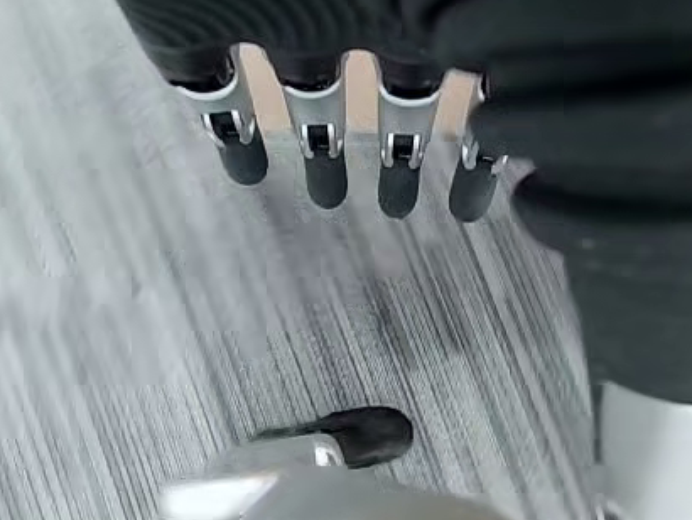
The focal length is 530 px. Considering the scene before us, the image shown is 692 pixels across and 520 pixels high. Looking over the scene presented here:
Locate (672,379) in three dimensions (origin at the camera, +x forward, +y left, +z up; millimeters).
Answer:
(62, -40, -15)

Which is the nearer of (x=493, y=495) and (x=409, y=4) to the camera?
(x=409, y=4)

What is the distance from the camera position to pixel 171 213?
2.070 feet

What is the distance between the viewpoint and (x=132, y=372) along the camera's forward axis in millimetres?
581

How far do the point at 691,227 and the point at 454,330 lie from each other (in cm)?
58.5

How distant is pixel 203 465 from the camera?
0.562 m

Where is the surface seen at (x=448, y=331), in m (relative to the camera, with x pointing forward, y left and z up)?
(0.622, -0.122, -0.086)

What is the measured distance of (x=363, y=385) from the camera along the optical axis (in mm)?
598

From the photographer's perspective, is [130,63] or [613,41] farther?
[130,63]

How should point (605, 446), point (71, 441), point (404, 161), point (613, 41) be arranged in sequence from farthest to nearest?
1. point (71, 441)
2. point (404, 161)
3. point (605, 446)
4. point (613, 41)

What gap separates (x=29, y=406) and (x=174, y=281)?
202 mm

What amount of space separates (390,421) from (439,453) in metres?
0.071

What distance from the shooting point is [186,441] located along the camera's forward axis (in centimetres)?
56.7

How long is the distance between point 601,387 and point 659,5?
4.8cm

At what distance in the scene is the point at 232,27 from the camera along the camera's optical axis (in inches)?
3.47

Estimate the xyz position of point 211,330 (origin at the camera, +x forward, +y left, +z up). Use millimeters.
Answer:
(601, 154, -81)

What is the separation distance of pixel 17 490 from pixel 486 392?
525 mm

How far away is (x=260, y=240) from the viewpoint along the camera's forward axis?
0.631 m

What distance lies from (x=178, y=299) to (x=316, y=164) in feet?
1.533

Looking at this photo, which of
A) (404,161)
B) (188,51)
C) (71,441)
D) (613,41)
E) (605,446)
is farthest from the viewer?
(71,441)

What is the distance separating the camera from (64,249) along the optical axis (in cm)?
61.0

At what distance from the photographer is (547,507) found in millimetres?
579

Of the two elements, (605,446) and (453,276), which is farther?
(453,276)
